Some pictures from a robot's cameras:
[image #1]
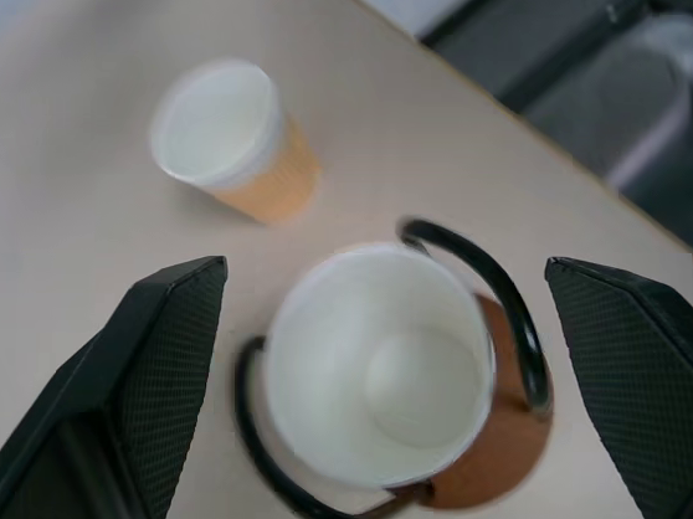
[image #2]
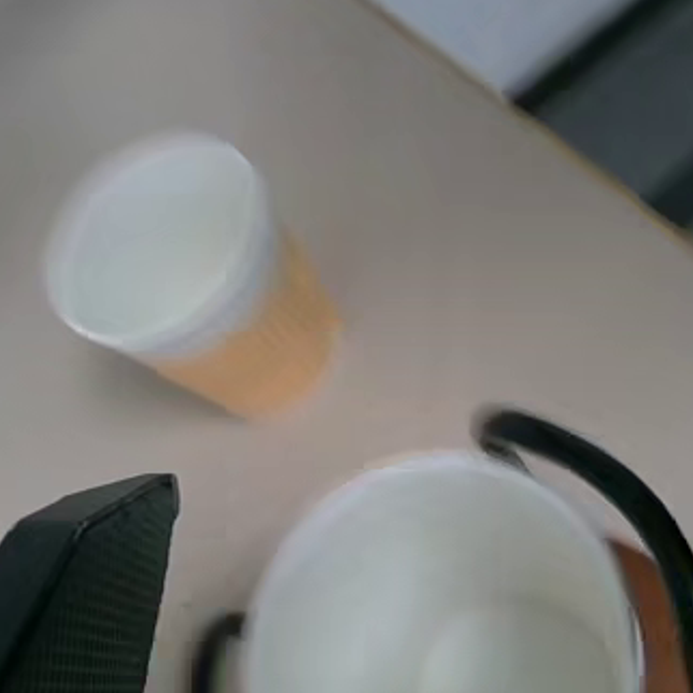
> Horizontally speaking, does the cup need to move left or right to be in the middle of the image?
Right.
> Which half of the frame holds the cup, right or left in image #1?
Left.
